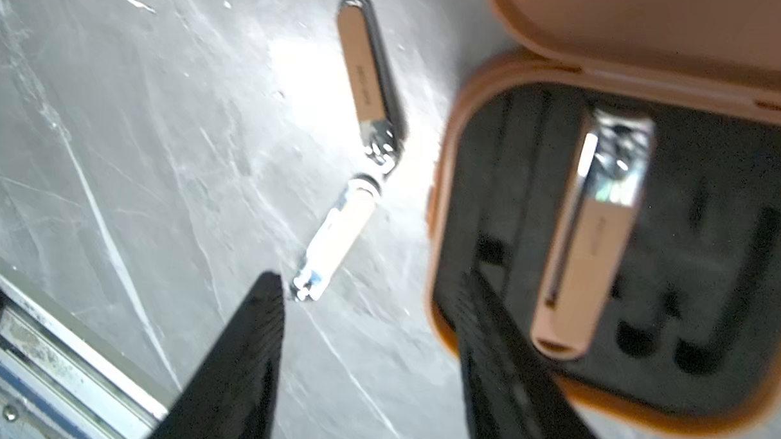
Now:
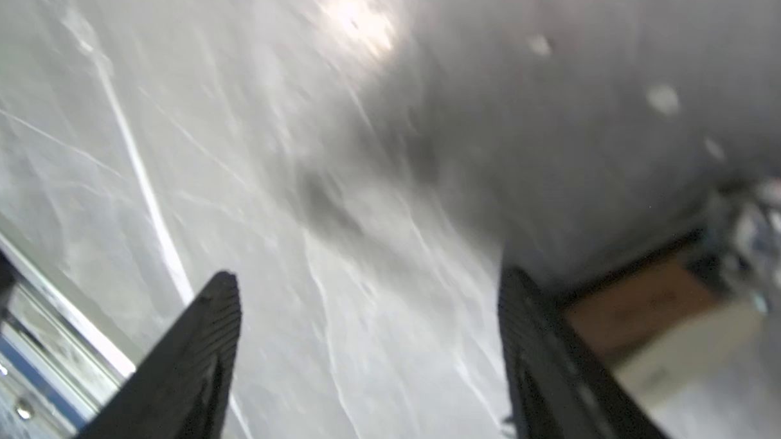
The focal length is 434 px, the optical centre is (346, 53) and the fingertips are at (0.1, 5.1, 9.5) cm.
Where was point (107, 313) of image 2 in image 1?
[73, 313]
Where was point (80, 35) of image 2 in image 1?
[50, 118]
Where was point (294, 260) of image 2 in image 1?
[188, 240]
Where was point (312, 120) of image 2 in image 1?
[185, 149]
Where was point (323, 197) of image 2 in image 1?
[198, 194]
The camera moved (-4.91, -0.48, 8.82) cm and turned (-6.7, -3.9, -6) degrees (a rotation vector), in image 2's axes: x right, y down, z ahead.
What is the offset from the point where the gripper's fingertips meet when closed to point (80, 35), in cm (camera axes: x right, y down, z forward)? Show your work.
Match in image 1: (50, 118)
Lens distortion: small
Without the rotation = (50, 118) rotated by (6.7, 3.9, 6) degrees = (91, 37)
Shift in x = 91 − 80 = 11 px
Pixels from centre = 91 − 346 = -255 px
Depth = (focal length × move right − pixels from centre × move ahead) / shift = (434 × (-4.91) − (-255) × 8.82) / 11 = (-2130.94 − (-2249.1)) / 11 = 118.16 / 11 = 10.7 cm
Right of the camera = (x − centre x) × depth / focal length = (80 − 346) × 10.7 / 434 = -6.6 cm
Down from the camera = (y − centre y) × depth / focal length = (35 − 53) × 10.7 / 434 = -0.4 cm
From the fingertips = (right, down, depth) − fingertips = (-6.6, -0.4, 10.7) − (0.1, 5.1, 9.5) = (-6.7, -5.5, 1.2) cm
Between the fingers? no
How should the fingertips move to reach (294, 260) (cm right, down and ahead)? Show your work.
Match in image 1: (188, 240)
Lens distortion: small
Without the rotation = (188, 240) rotated by (6.7, 3.9, 6) degrees = (211, 164)
Shift in y = 164 − 260 = -96 px
Pixels from centre = 164 − 53 = 111 px
Depth = (focal length × move down − pixels from centre × move ahead) / shift = (434 × (-0.48) − 111 × 8.82) / (-96) = (-208.32 − 979.02) / (-96) = -1187.34 / (-96) = 12.4 cm
Right of the camera ≈ -1.5 cm
Down from the camera ≈ 5.5 cm
From the fingertips = (right, down, depth) − fingertips = (-1.5, 5.5, 12.4) − (0.1, 5.1, 9.5) = (-1.6, 0.4, 2.9) cm
Between the fingers? no
